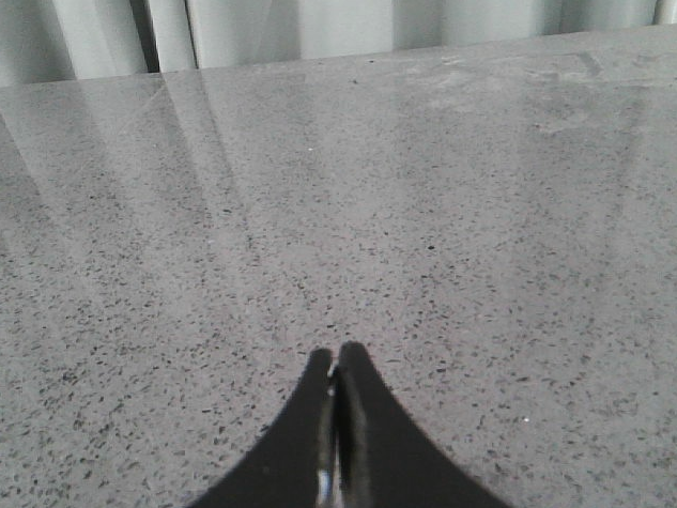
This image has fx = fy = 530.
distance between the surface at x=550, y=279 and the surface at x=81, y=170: 0.33 metres
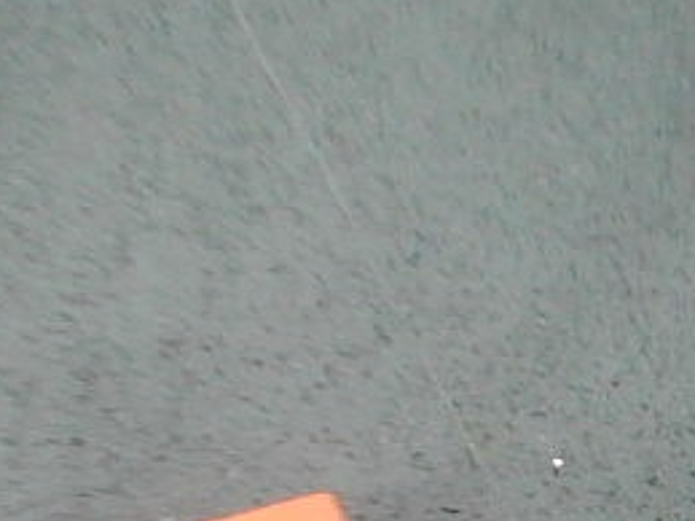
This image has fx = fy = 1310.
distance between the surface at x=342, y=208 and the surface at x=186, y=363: 0.08 metres
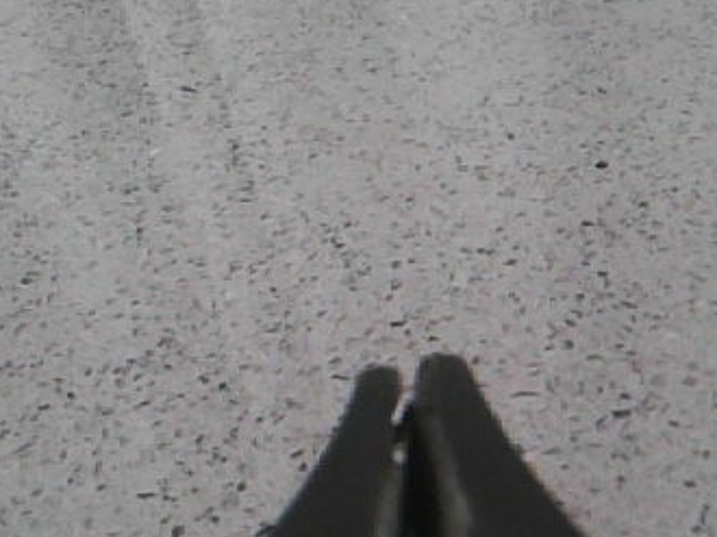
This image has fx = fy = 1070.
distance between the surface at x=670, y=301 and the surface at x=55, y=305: 0.13 metres
